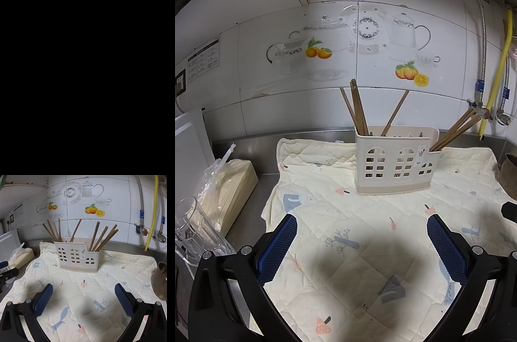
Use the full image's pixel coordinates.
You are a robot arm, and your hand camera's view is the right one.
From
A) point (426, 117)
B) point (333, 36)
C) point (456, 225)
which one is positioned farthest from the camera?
point (426, 117)

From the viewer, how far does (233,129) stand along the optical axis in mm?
406

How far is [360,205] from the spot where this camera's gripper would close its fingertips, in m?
0.213

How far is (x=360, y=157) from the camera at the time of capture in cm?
31.7

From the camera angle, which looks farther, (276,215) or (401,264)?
(276,215)

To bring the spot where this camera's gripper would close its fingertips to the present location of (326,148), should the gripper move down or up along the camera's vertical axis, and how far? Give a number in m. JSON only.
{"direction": "up", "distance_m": 0.089}

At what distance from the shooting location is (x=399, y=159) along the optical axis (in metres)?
0.314

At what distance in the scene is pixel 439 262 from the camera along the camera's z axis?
8.16 inches

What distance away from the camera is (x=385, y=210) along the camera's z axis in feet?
1.061

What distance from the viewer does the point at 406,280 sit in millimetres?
193

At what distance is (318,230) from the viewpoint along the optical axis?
28.5cm

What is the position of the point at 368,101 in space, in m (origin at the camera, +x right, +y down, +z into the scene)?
(0.056, -0.180, 0.390)

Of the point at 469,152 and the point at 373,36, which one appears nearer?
the point at 373,36

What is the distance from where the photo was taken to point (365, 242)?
0.261 meters

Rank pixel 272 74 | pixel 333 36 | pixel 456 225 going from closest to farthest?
pixel 456 225, pixel 333 36, pixel 272 74

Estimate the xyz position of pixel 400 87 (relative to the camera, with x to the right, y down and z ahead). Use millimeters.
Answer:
(138, -219, 367)

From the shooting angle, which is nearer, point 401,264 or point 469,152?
point 401,264

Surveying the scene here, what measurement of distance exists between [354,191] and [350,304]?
248mm

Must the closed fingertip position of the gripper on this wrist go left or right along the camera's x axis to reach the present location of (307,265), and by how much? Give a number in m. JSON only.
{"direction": "left", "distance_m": 0.078}

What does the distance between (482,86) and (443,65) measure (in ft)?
0.481

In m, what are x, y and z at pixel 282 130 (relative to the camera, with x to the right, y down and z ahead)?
(-0.181, -0.111, 0.422)

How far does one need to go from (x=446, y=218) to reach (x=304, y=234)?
0.289 meters

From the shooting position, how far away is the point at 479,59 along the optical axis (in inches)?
11.24

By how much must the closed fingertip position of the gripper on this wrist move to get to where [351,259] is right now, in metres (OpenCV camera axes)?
(-0.006, 0.110, 0.104)

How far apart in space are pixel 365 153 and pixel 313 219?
0.165m

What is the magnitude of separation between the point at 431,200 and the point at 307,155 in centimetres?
32.3

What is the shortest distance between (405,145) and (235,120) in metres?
0.476
